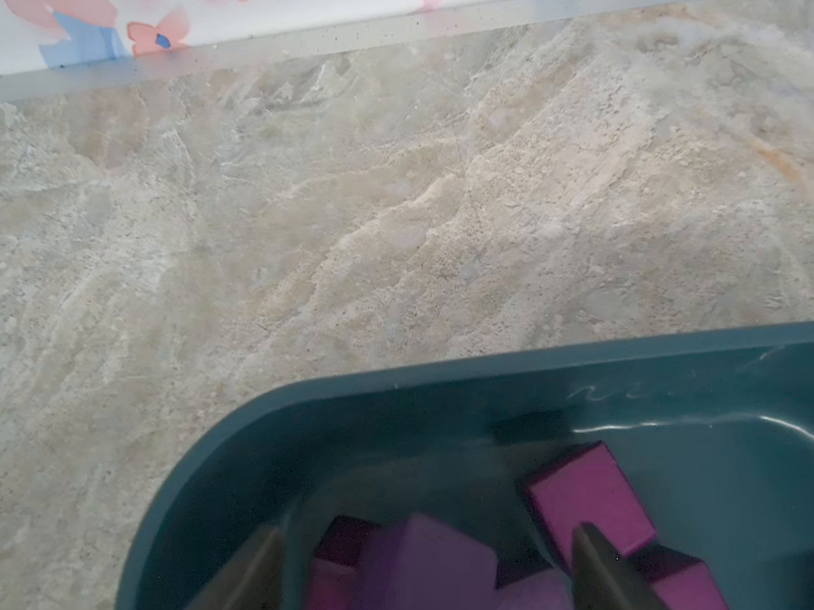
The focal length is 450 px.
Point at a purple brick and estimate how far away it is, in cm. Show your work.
Location: (581, 489)
Opposite edges: (546, 534), (629, 485)
Size in the image = √((629 - 546)² + (534 - 485)²) = 96 px
Physical size ≈ 2.9 cm
Distance from the camera = focal length × physical size / size in the image = 450 × 2.9 / 96 = 13.6 cm
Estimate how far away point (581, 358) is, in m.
0.117
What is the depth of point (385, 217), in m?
0.209
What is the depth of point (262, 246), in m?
0.207
